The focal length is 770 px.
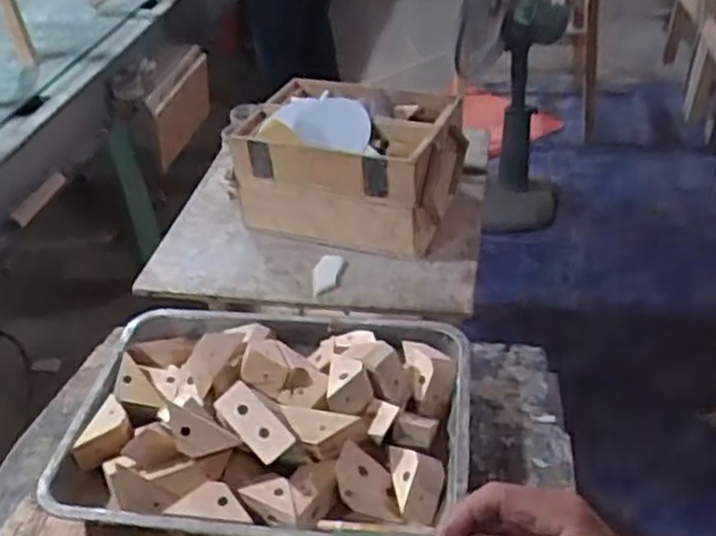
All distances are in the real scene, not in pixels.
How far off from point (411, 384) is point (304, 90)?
2.235 feet

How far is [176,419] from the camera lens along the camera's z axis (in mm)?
706

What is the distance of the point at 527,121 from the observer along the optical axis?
2669mm

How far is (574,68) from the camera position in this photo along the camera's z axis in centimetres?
267.4

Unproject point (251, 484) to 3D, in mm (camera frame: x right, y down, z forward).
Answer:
(-98, 199, 705)

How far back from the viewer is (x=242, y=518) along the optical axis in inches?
26.29

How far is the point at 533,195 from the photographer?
230.8cm

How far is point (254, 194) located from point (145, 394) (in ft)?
1.609

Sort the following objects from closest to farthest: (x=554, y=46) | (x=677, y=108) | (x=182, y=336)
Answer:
(x=182, y=336), (x=554, y=46), (x=677, y=108)

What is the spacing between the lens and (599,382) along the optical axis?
6.227 ft

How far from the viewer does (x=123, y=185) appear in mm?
2218

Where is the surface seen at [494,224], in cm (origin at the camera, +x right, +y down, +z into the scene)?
(38.0, -12.3, 218.4)

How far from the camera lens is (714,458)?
1.671m

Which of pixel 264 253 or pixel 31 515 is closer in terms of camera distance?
pixel 31 515

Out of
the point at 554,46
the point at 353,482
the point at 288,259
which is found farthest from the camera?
the point at 554,46

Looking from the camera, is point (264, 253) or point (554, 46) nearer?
point (264, 253)

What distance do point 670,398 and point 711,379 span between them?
147mm

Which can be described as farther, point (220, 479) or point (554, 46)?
point (554, 46)

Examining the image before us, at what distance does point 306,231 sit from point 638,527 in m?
0.973

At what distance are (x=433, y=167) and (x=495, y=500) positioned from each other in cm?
83.2

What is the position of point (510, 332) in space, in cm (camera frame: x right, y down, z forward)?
(39.1, 16.7, 201.2)

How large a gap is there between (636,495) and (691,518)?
109mm

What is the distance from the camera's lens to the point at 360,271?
1.205 metres
